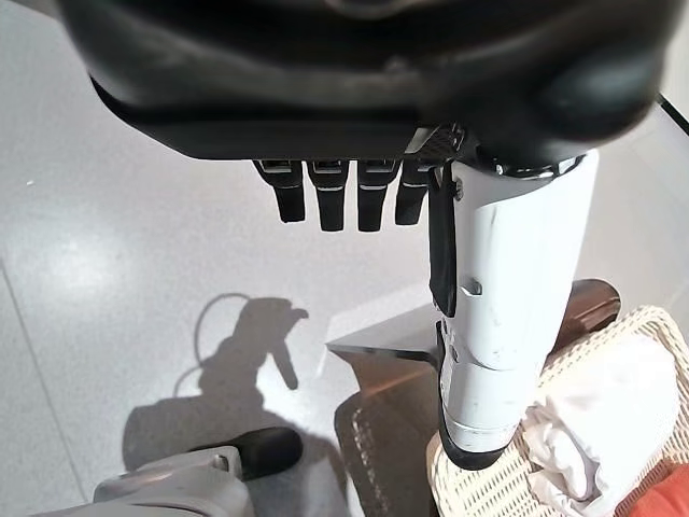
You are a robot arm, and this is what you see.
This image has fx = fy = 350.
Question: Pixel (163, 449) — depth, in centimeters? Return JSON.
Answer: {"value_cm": 51.1}

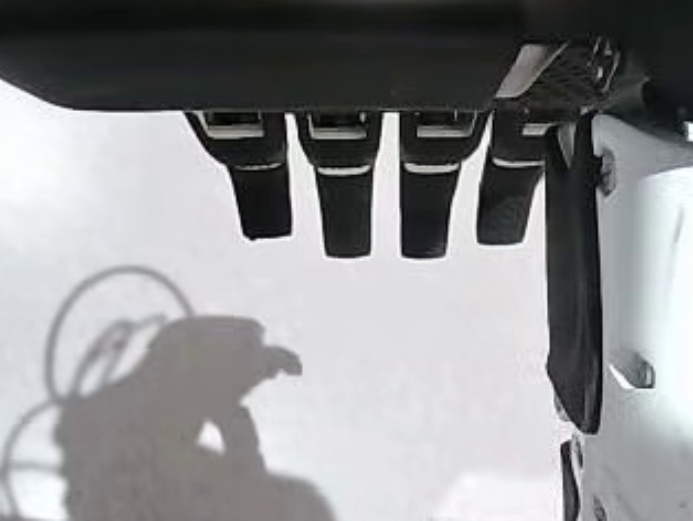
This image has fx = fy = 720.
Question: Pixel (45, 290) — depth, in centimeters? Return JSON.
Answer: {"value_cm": 55.8}

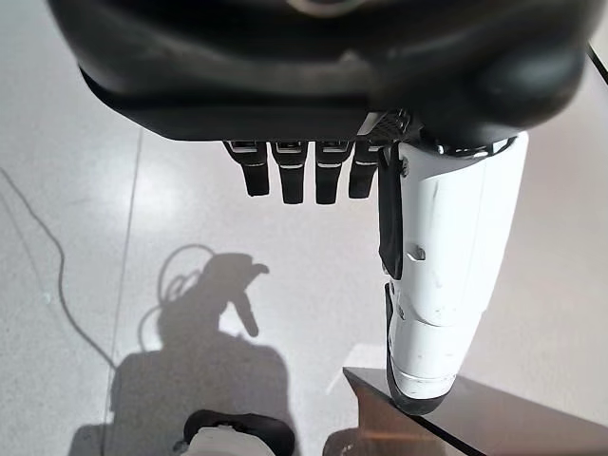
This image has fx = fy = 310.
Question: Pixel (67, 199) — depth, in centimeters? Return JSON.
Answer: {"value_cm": 56.6}

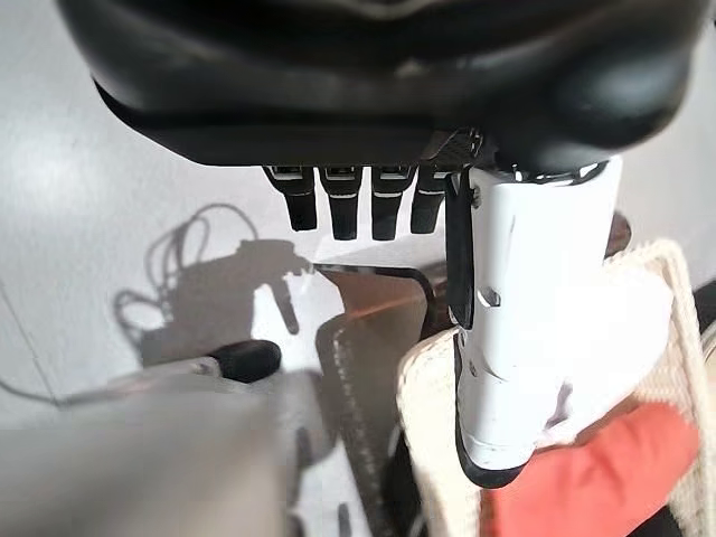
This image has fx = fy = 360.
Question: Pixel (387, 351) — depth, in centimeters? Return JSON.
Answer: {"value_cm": 63.1}

